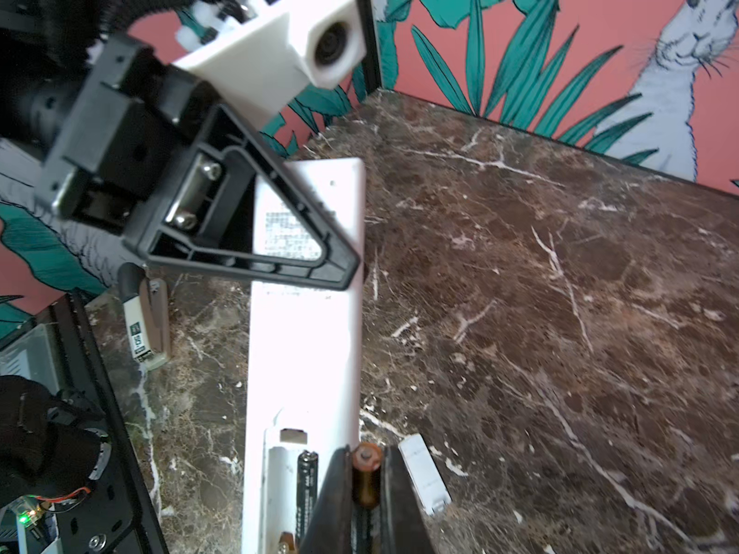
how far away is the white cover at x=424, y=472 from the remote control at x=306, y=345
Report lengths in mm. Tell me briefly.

~232 millimetres

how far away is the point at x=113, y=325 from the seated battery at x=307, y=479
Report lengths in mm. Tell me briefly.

~505 millimetres

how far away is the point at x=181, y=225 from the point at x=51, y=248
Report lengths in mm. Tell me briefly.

~568 millimetres

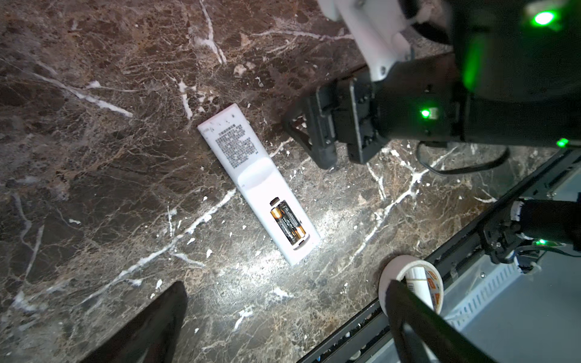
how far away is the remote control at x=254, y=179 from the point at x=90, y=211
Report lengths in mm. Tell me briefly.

~160 millimetres

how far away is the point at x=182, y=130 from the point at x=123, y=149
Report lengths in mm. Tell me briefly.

~59 millimetres

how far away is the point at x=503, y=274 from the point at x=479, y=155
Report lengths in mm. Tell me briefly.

~199 millimetres

